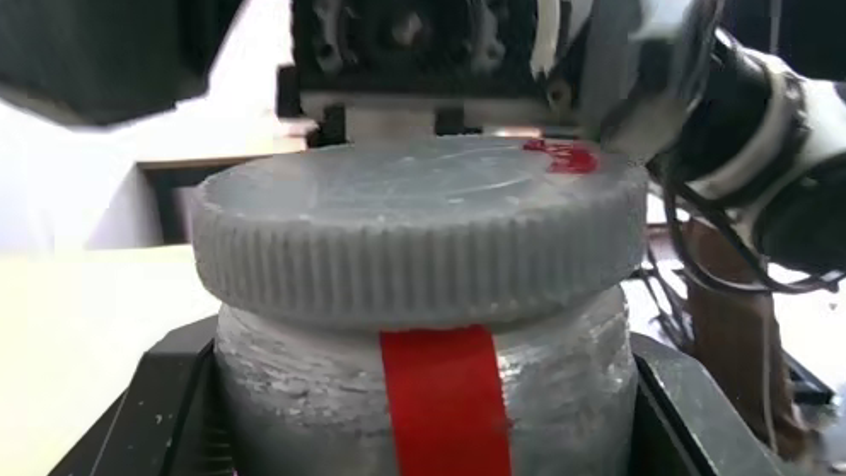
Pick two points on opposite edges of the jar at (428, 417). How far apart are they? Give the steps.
Real span: about 4.3 cm
Endpoints: (229, 417), (631, 417)
Span in pixels = 631 - 229 = 402 px
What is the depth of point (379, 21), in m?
0.128
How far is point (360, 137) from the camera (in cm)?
14.1
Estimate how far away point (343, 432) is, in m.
0.063
